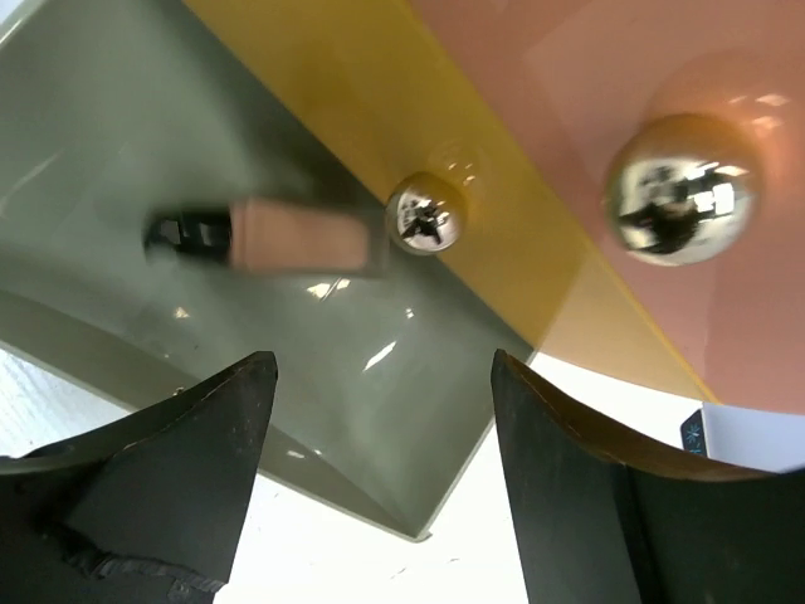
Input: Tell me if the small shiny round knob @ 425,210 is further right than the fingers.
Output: Yep
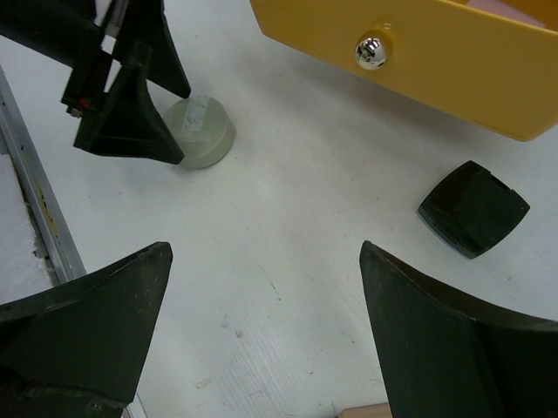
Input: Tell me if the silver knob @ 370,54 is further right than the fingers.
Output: Yep
